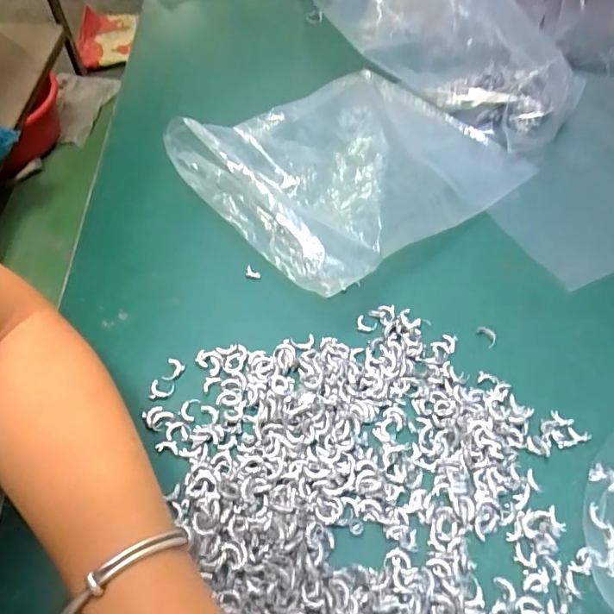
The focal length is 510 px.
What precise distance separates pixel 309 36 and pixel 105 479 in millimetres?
582

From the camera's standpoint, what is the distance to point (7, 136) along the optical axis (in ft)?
4.009

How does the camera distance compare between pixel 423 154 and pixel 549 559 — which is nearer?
pixel 549 559

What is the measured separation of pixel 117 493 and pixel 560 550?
9.21 inches

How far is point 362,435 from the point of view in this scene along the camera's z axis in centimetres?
31.3

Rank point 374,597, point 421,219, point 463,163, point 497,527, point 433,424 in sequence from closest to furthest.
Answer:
point 374,597 < point 497,527 < point 433,424 < point 421,219 < point 463,163

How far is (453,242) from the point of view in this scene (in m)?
0.404

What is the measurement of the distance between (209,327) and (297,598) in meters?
0.184

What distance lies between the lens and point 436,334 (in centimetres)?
36.2

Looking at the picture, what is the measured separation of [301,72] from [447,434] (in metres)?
0.554

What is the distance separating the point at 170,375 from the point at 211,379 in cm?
2.9

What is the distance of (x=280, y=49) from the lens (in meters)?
0.685

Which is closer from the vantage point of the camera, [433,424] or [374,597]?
[374,597]

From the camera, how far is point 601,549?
27.8 centimetres

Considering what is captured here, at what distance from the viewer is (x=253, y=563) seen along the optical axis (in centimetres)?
26.4

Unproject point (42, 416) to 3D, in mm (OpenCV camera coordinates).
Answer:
(-122, 51, 234)

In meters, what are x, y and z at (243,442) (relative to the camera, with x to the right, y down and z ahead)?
(-0.039, 0.083, 0.309)

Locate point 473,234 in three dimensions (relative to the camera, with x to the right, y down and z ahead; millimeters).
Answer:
(135, -59, 413)

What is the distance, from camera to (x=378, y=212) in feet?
1.173

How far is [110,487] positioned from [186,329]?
0.160m

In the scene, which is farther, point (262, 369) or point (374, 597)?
point (262, 369)

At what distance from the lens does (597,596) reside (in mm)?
265

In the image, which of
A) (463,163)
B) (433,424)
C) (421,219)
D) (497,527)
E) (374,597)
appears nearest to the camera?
(374,597)
